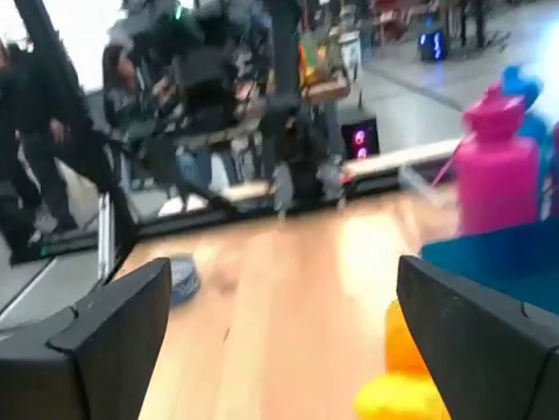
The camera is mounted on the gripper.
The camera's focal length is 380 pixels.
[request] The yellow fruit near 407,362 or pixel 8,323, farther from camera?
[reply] pixel 8,323
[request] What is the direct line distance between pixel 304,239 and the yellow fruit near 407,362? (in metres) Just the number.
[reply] 0.309
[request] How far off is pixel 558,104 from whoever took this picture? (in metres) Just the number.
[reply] 3.090
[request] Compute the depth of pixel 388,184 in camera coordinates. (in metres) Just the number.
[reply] 0.673
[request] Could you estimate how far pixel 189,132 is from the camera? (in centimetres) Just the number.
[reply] 39.7
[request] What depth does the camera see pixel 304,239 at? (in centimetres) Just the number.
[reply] 59.7
